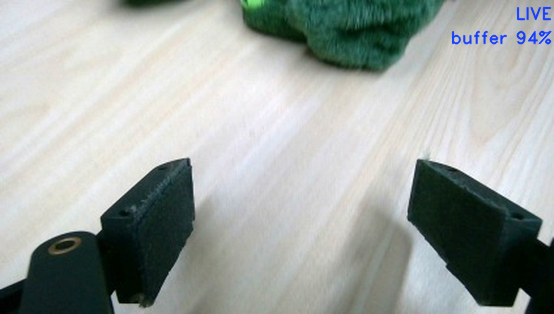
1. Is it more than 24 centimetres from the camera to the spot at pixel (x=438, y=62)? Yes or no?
No.
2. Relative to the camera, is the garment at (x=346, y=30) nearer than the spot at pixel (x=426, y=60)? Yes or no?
Yes.
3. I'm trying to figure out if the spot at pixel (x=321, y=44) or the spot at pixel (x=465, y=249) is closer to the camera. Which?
The spot at pixel (x=465, y=249).
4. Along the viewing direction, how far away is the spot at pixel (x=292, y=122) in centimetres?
12.7 centimetres.
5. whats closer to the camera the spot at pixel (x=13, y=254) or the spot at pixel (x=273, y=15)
The spot at pixel (x=13, y=254).
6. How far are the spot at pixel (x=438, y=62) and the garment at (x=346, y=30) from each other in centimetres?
5.7 centimetres.
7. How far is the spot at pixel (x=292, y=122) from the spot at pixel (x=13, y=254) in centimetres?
11.4 centimetres.
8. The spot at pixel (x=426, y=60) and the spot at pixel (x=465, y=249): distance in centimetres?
10.9 centimetres.
